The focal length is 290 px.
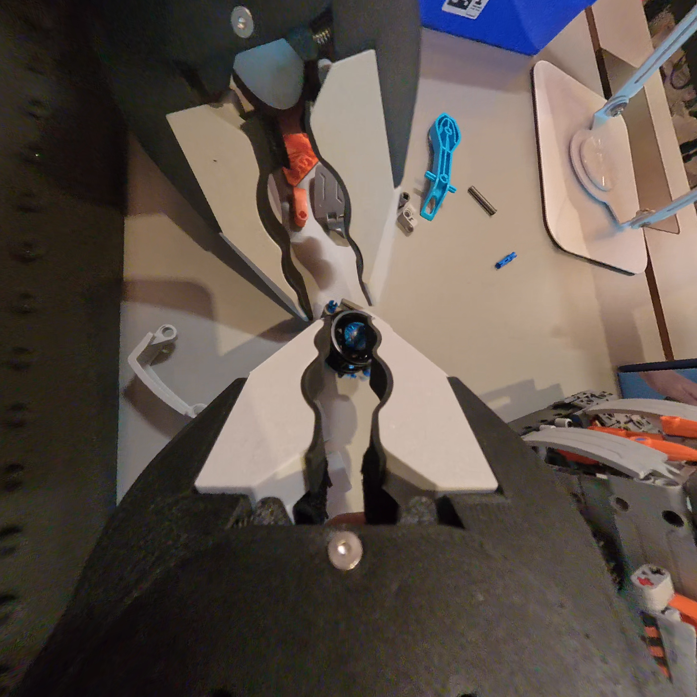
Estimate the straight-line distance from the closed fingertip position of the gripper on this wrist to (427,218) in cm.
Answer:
12.9

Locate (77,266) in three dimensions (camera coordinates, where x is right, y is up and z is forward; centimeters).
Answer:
(-11.7, 3.6, 12.6)

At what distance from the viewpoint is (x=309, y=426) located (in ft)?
0.252

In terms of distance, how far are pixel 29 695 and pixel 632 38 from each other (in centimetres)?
79.2

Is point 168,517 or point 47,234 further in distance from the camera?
point 47,234

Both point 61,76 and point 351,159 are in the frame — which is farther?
point 61,76

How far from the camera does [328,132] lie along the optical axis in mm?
101

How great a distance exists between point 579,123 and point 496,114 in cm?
13.1

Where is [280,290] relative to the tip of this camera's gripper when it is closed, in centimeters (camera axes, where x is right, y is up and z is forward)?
(-3.4, 1.4, -0.7)

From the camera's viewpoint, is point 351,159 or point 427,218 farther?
point 427,218

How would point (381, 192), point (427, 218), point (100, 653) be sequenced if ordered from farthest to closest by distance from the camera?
point (427, 218), point (381, 192), point (100, 653)

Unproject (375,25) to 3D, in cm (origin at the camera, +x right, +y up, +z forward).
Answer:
(0.8, 9.3, 8.4)

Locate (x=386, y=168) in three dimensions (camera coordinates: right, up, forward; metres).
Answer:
(0.014, 0.067, 0.109)

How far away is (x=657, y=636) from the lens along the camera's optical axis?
10.7 centimetres

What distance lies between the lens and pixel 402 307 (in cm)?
20.7

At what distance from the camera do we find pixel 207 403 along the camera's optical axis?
15.2cm

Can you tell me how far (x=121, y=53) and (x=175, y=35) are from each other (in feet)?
0.061

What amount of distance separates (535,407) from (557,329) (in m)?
0.080

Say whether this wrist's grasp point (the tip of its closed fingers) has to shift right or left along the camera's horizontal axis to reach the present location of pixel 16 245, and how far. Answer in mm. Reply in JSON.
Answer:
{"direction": "left", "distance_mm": 134}

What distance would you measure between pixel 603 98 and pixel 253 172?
49.5 cm

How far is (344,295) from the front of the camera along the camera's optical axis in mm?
191

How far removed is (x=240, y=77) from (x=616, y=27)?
636 mm

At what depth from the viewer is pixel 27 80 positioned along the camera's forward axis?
0.127 metres

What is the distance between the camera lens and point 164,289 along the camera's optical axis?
15.3cm

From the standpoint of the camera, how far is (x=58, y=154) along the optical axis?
0.422ft

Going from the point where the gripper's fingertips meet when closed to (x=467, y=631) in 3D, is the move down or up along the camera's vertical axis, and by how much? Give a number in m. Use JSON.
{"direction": "down", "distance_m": 0.055}

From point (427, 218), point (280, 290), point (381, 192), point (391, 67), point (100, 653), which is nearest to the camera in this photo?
point (100, 653)
